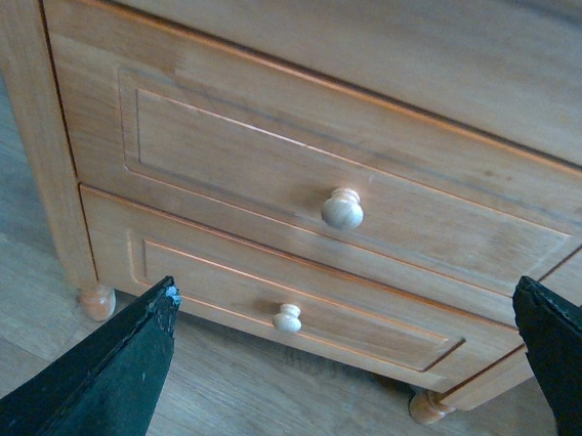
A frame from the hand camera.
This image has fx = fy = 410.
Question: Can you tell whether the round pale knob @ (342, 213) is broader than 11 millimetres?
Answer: yep

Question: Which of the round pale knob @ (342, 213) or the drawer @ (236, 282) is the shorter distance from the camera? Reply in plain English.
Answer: Looking at the round pale knob @ (342, 213) and the drawer @ (236, 282), what sits nearer the lens is the round pale knob.

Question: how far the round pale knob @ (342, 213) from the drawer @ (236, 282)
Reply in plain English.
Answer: The 3D distance between the round pale knob @ (342, 213) and the drawer @ (236, 282) comes to 15.2 centimetres.

